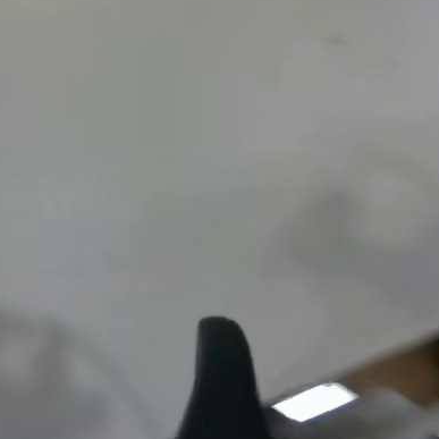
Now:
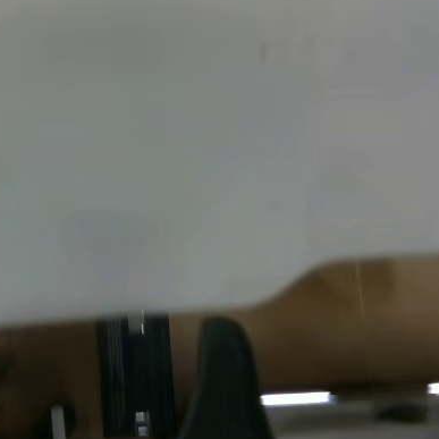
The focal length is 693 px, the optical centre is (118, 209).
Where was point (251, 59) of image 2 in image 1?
[57, 275]
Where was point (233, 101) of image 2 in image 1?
[49, 316]
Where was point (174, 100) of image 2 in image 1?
out of view
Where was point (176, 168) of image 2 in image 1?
[14, 389]
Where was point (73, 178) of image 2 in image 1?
out of view
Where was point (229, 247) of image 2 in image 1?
out of view
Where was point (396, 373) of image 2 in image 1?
out of view
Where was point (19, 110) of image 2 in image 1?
out of view
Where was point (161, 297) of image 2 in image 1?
out of view
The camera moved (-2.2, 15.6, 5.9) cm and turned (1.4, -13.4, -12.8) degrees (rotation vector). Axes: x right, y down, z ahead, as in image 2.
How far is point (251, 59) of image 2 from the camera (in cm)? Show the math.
Match in image 1: (57, 275)
Lens distortion: small
With the camera's turn undone = (57, 275) rotated by (-1.4, 13.4, 12.8) degrees = (203, 295)
Parallax in y = 295 - 59 = 236 px
Pixels from centre = 295 - 209 = 86 px
Depth = (focal length × move down - pixels from centre × move ahead) / parallax = (693 × 15.6 - 86 × 5.9) / 236 = (10810.8 - 507.4) / 236 = 10303.4 / 236 = 43.7 cm
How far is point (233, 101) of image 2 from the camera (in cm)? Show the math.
Match in image 1: (49, 316)
Lens distortion: small
With the camera's turn undone = (49, 316) rotated by (-1.4, 13.4, 12.8) degrees = (186, 333)
Parallax in y = 333 - 101 = 232 px
Pixels from centre = 333 - 209 = 124 px
Depth = (focal length × move down - pixels from centre × move ahead) / parallax = (693 × 15.6 - 124 × 5.9) / 232 = (10810.8 - 731.6) / 232 = 10079.2 / 232 = 43.4 cm
